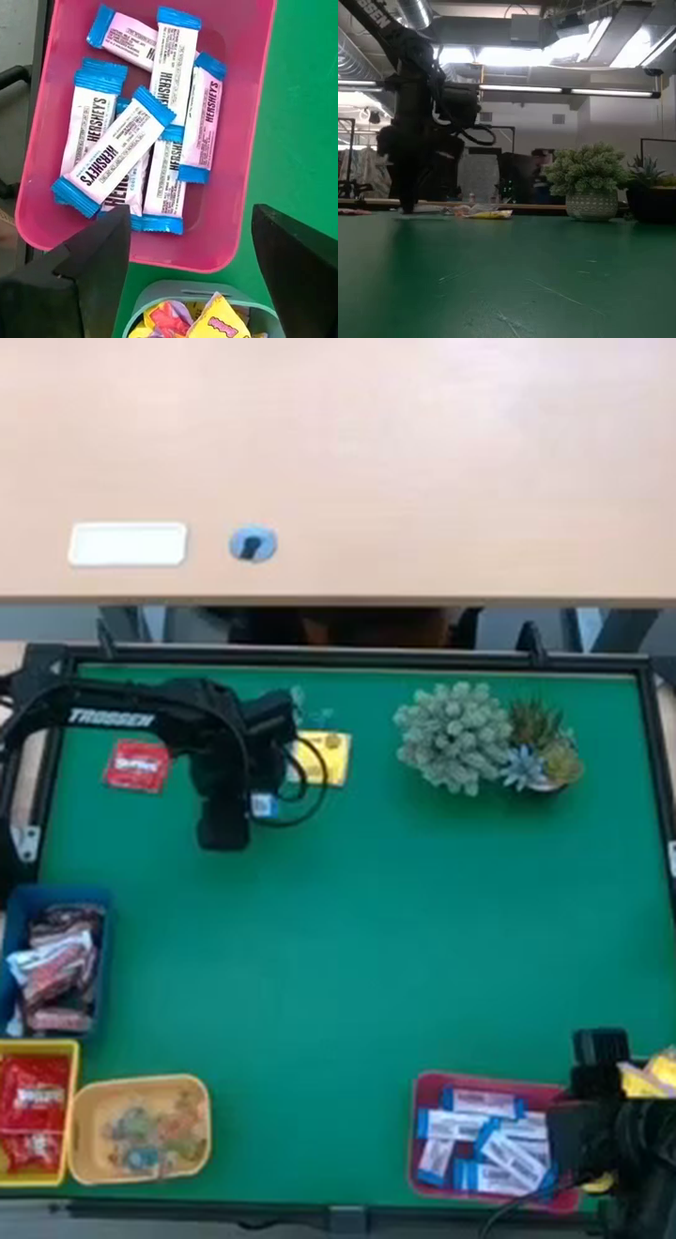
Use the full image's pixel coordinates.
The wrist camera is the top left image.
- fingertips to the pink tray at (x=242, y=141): 3.9 inches
